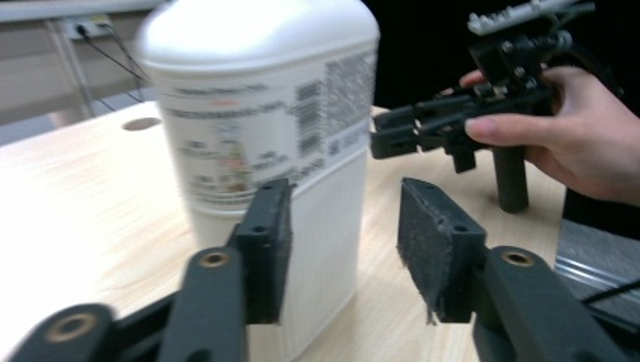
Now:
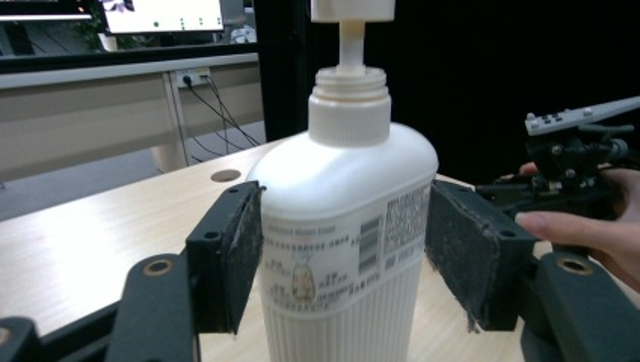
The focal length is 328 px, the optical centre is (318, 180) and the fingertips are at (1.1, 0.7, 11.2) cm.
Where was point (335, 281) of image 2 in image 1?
[273, 163]
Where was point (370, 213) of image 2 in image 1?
[306, 74]
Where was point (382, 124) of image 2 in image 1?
out of view
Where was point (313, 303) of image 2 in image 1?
[247, 193]
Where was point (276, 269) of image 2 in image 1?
[194, 151]
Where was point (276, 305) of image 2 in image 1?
[203, 203]
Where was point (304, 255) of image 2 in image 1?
[227, 125]
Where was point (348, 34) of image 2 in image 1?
out of view
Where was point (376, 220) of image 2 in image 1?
[314, 86]
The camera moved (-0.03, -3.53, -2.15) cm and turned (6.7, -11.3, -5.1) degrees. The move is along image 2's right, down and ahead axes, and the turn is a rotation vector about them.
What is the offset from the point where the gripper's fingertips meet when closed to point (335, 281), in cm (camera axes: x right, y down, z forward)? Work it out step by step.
In image 1: (273, 163)
Lens distortion: small
Corrected for the turn = (273, 163) rotated by (-6.7, 11.3, 5.1) degrees = (338, 200)
Disparity in y = 200 - 281 = -81 px
Pixels from centre = 200 - 180 = 20 px
Depth = (focal length * move down - pixels from centre * move ahead) / disparity = (328 * (-3.53) - 20 * (-2.15)) / (-81) = (-1157.84 - (-43)) / (-81) = -1114.84 / (-81) = 13.8 cm
Right of the camera = (x - centre x) * depth / focal length = (335 - 318) * 13.8 / 328 = 0.7 cm
Down from the camera = (y - centre y) * depth / focal length = (281 - 180) * 13.8 / 328 = 4.2 cm
From the fingertips = (right, down, depth) - fingertips = (0.7, 4.2, 13.8) - (1.1, 0.7, 11.2) = (-0.4, 3.5, 2.6) cm
Would the fingertips close on that exact spot? no
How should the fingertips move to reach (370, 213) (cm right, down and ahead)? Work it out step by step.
In image 1: (306, 74)
Lens distortion: small
Corrected for the turn = (306, 74) rotated by (-6.7, 11.3, 5.1) degrees = (378, 116)
Disparity in y = 116 - 213 = -97 px
Pixels from centre = 116 - 180 = -64 px
Depth = (focal length * move down - pixels from centre * move ahead) / disparity = (328 * (-3.53) - (-64) * (-2.15)) / (-97) = (-1157.84 - 137.6) / (-97) = -1295.44 / (-97) = 13.4 cm
Right of the camera = (x - centre x) * depth / focal length = (370 - 318) * 13.4 / 328 = 2.1 cm
Down from the camera = (y - centre y) * depth / focal length = (213 - 180) * 13.4 / 328 = 1.3 cm
From the fingertips = (right, down, depth) - fingertips = (2.1, 1.3, 13.4) - (1.1, 0.7, 11.2) = (1.0, 0.6, 2.2) cm
Would the fingertips close on that exact spot? no
